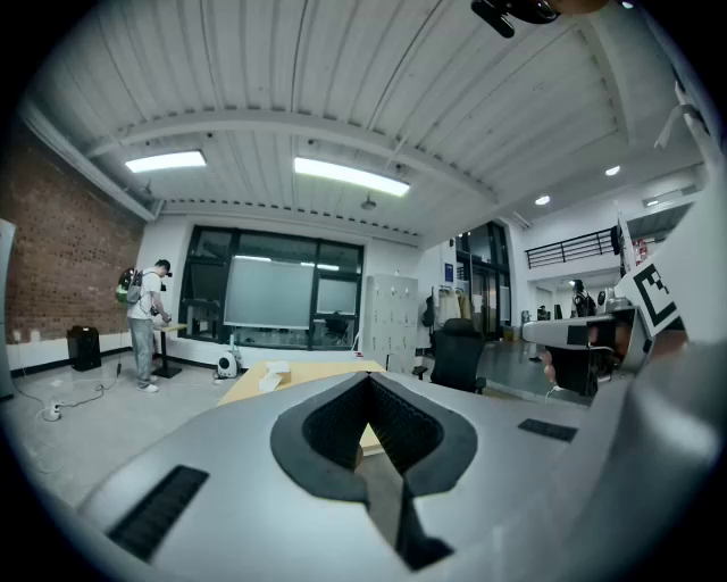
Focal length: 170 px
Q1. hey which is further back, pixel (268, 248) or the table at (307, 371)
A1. Pixel (268, 248).

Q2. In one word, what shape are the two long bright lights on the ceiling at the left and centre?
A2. Rectangular

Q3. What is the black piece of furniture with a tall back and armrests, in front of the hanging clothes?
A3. An office chair

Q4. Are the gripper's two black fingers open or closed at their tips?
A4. Closed at the tips

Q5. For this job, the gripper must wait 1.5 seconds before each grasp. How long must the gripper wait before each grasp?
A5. The gripper must wait 1.5 seconds before each grasp.

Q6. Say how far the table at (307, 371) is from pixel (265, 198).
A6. 266 cm.

